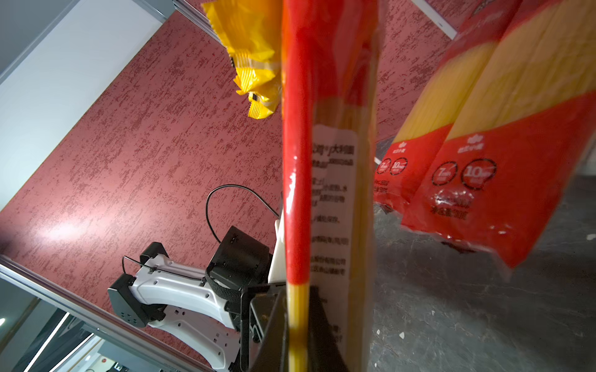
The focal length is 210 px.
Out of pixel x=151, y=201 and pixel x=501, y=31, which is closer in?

Pixel x=501, y=31

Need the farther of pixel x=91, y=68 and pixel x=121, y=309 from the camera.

Pixel x=91, y=68

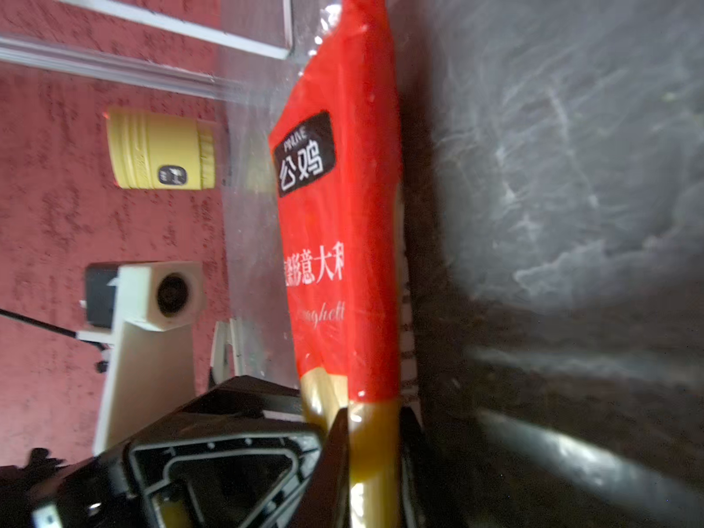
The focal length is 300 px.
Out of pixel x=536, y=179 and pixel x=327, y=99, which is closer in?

Pixel x=536, y=179

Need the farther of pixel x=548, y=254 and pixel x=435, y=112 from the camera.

Pixel x=435, y=112

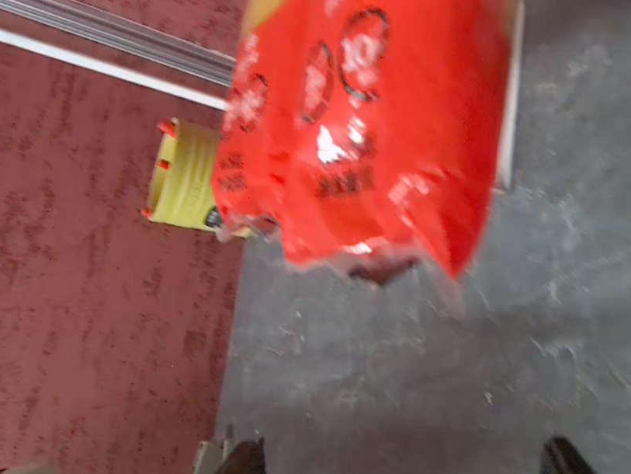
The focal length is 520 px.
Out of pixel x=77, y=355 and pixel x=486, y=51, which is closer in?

Pixel x=486, y=51

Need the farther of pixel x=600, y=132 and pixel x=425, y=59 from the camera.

Pixel x=600, y=132

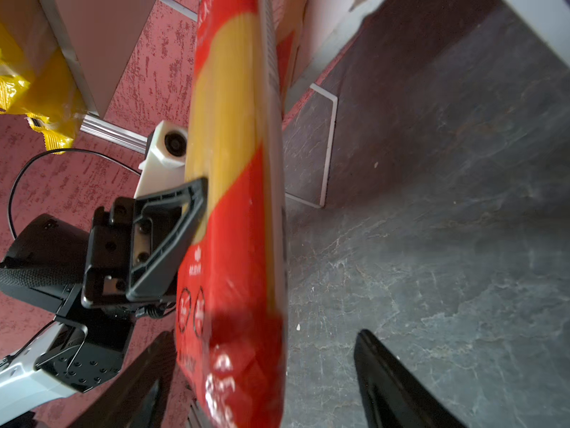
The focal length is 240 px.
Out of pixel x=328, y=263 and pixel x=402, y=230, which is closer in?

Pixel x=402, y=230

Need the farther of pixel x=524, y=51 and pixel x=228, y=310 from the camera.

Pixel x=524, y=51

